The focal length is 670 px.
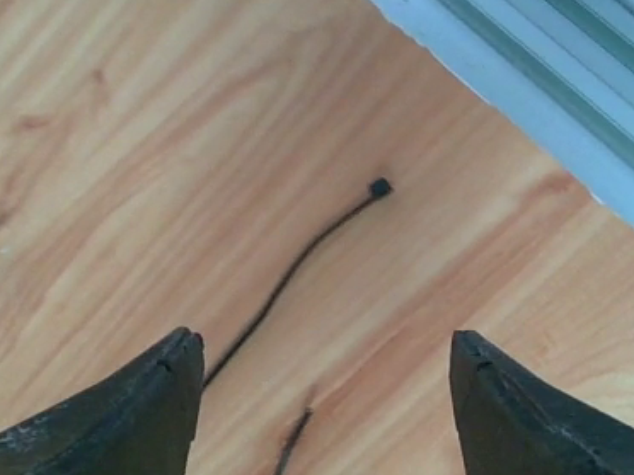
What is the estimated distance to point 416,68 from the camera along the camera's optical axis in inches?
10.18

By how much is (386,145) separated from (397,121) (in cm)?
1.0

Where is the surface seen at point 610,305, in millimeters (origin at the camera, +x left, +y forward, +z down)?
(-104, 231, 24)

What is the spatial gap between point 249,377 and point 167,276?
0.055 metres

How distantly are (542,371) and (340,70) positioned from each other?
0.457 ft

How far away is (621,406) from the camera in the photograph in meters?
0.226

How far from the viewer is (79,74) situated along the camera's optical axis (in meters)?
0.298

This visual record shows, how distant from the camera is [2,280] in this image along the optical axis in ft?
0.975

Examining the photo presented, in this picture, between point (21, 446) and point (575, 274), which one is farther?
point (575, 274)

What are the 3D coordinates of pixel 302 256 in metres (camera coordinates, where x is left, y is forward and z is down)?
(0.006, 0.262, 0.008)

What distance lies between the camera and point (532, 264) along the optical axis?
0.784 ft

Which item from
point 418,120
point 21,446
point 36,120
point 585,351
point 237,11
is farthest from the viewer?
point 36,120

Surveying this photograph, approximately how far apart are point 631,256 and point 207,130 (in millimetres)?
172

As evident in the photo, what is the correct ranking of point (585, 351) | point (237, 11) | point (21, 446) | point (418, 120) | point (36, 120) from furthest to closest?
point (36, 120), point (237, 11), point (418, 120), point (585, 351), point (21, 446)

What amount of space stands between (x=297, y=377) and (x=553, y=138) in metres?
0.137

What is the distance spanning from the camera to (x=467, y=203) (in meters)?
0.248

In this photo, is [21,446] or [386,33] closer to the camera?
[21,446]

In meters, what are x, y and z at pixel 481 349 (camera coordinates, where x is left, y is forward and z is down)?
(-0.032, 0.128, 0.022)

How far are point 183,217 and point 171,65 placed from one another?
66mm

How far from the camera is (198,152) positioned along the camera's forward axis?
279mm

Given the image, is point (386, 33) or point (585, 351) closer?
point (585, 351)

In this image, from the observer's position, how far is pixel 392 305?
9.86 inches

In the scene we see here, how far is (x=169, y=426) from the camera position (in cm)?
12.2
